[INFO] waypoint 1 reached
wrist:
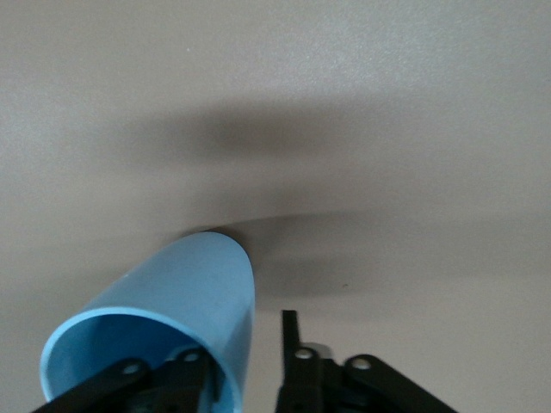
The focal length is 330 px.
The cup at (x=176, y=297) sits 5.1 inches from the camera.
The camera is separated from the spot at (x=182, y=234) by 8.9 inches.
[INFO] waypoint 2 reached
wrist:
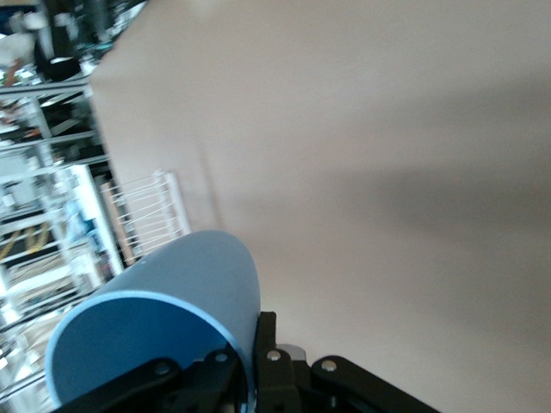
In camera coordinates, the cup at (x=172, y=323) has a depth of 7.6 inches.
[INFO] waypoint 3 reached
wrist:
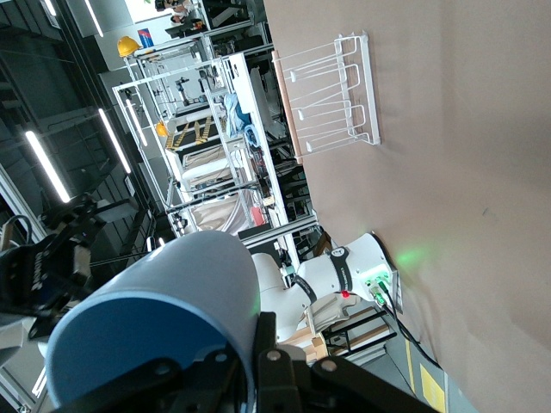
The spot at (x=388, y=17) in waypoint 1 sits 7.0 inches from the camera.
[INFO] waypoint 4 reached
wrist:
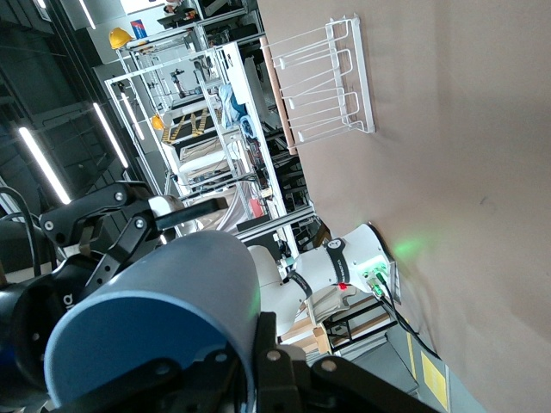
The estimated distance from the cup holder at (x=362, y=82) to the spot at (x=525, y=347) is 21.2 inches.
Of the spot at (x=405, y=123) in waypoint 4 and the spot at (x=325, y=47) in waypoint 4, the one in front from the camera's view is the spot at (x=405, y=123) in waypoint 4.
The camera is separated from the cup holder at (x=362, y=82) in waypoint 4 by 26.7 inches.
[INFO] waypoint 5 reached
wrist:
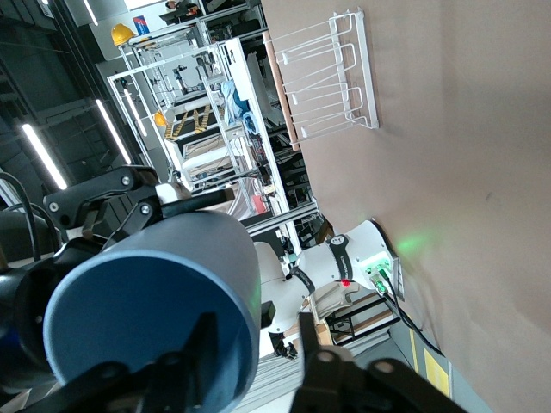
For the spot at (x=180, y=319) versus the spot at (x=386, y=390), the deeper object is the spot at (x=180, y=319).
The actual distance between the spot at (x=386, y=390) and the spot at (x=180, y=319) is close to 4.9 inches.
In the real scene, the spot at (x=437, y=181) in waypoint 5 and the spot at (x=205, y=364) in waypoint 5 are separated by 21.5 inches, point to point.
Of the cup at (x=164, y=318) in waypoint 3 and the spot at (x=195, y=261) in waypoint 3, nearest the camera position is the spot at (x=195, y=261) in waypoint 3.
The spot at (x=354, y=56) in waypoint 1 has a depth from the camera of 7.3 inches.
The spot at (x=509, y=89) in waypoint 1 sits 7.2 inches from the camera.
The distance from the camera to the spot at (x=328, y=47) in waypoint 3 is 33.1 inches.
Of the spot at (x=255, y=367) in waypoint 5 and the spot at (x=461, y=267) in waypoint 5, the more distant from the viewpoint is the spot at (x=461, y=267) in waypoint 5.
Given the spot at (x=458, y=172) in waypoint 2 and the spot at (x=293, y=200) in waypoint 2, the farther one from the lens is the spot at (x=293, y=200) in waypoint 2.
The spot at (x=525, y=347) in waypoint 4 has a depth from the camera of 19.3 inches.
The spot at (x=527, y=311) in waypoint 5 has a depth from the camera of 18.5 inches.
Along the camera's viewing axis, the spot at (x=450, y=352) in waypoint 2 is 17.0 inches out.
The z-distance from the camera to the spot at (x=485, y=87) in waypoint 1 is 7.2 inches.
